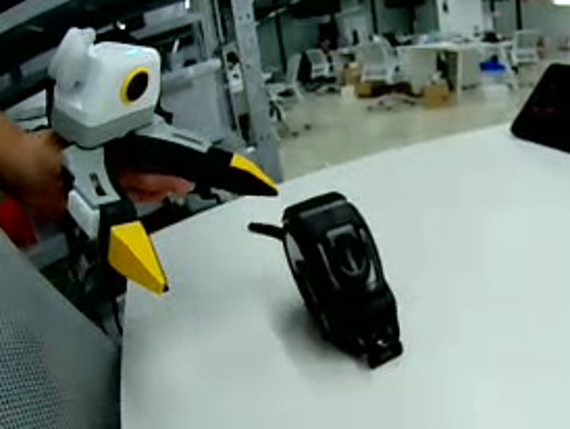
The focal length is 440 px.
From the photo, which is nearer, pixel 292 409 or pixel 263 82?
pixel 292 409

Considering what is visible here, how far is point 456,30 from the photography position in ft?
16.548

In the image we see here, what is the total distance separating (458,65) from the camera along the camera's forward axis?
4.014 metres

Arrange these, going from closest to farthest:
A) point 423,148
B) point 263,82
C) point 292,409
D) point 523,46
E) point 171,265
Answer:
point 292,409
point 171,265
point 423,148
point 263,82
point 523,46

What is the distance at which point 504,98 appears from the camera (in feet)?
12.417

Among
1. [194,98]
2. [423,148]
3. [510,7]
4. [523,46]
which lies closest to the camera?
[423,148]

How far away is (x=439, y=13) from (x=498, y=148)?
5.494 meters

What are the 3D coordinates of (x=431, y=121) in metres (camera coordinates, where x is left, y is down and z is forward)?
(-1.179, -0.794, 3.480)

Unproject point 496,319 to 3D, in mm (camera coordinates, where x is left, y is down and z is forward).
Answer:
(-132, 66, 249)

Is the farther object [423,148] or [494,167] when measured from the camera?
[423,148]

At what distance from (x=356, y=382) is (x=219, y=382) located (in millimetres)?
92

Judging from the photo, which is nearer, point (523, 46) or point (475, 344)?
point (475, 344)

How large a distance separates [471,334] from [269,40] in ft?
19.493

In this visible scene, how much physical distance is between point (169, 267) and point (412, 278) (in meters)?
0.262

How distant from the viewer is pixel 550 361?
203 millimetres

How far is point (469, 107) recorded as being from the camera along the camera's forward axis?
3707 millimetres

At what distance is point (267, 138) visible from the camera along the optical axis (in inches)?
40.98

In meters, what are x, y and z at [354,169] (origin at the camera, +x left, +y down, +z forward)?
(-0.094, -0.061, 0.599)

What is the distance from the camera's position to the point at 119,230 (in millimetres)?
256

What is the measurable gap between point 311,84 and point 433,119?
2.263 m

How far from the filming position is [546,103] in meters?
0.574

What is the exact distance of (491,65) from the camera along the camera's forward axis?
4.202 meters

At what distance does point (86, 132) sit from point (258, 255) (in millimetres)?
208
